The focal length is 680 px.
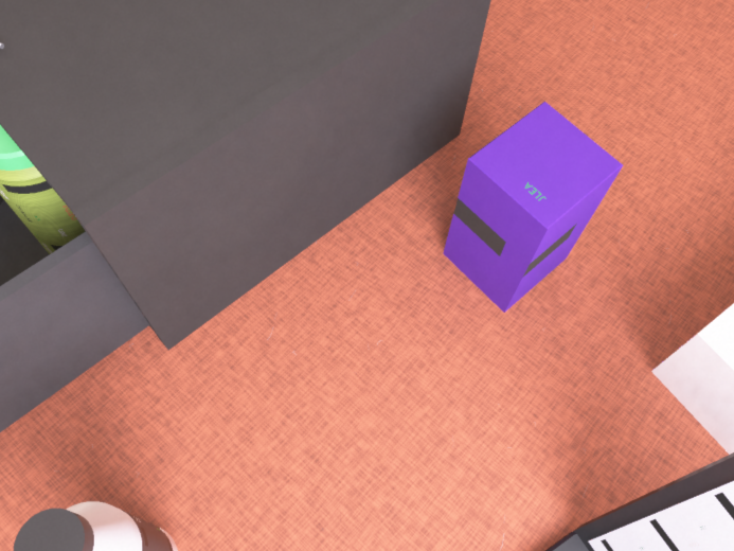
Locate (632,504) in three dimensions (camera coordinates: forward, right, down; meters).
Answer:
(0.367, 0.144, 0.124)

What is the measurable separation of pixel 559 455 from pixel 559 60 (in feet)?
1.197

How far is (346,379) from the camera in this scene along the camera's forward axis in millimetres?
489

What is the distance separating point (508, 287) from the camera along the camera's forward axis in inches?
19.06

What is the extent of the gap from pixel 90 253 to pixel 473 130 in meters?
0.340

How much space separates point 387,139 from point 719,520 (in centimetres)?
32.0

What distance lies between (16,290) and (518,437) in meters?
0.327

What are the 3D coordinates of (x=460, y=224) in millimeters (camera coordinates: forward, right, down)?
(484, 66, -36)

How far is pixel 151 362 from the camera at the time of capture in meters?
0.491

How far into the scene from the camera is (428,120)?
1.720 ft

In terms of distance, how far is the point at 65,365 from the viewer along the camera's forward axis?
0.452 meters

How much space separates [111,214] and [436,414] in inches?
10.08

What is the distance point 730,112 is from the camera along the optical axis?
0.608 metres

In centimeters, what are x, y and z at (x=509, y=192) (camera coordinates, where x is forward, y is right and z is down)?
(41.2, 8.7, -5.0)

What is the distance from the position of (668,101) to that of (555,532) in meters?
0.397

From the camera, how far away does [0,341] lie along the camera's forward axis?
1.276ft

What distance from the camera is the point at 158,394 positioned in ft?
1.579

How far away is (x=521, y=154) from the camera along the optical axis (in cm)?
42.5
